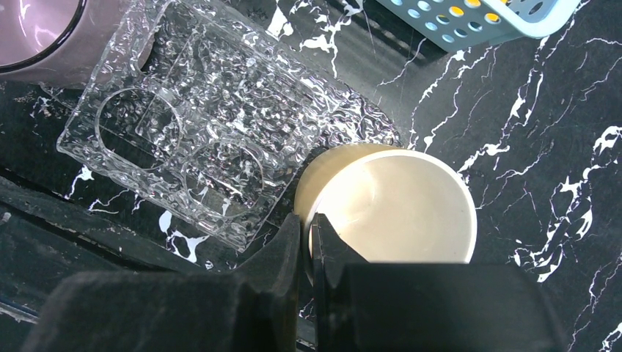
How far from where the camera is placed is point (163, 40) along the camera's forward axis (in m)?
0.216

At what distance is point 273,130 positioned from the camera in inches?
6.03

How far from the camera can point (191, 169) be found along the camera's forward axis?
0.499ft

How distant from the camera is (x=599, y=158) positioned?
0.272 meters

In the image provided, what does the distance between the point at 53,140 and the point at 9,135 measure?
2.7 centimetres

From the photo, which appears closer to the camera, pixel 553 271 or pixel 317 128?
pixel 317 128

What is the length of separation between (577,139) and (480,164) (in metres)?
0.090

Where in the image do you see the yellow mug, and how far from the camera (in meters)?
(400, 205), 0.187 meters

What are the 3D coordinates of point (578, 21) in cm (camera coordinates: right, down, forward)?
(21.2, -12.5, 25.1)

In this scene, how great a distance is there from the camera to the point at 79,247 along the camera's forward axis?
0.236 m

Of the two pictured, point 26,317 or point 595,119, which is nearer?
point 26,317

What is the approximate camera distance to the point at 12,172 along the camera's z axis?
0.719 feet

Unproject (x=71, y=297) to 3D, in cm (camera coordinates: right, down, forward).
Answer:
(-2.4, 1.2, 3.2)

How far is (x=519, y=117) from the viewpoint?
0.844 feet

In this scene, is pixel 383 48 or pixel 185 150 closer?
pixel 185 150

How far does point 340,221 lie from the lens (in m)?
0.208

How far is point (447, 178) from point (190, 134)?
0.120m

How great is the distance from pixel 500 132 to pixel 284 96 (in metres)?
0.198
